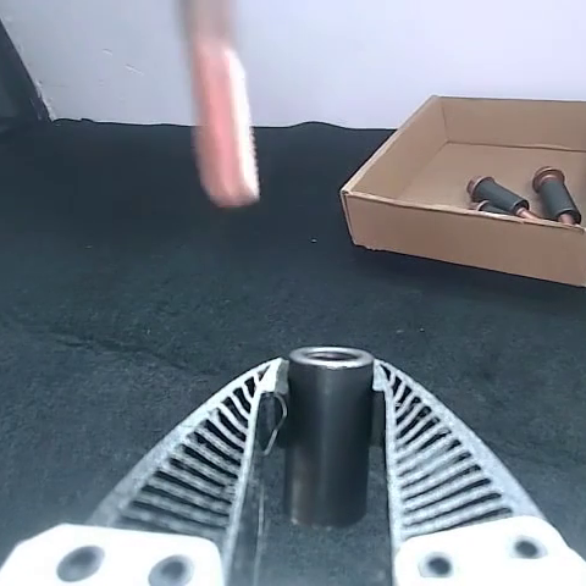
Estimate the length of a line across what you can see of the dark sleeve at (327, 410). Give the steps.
Physical size ≈ 4.0 cm
Opposite edges: (318, 525), (333, 347)
Apparent size = sqrt((333 - 318)^2 + (525 - 347)^2) = 179 px
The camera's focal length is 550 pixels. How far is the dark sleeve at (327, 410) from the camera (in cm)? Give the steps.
Depth = focal length * physical size / apparent size = 550 * 4.0 / 179 = 12.3 cm
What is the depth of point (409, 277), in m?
0.332
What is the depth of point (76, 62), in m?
0.606
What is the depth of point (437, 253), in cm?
32.2
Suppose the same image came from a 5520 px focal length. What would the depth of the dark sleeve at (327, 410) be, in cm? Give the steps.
Depth = focal length * physical size / apparent size = 5520 * 4.0 / 179 = 123.4 cm
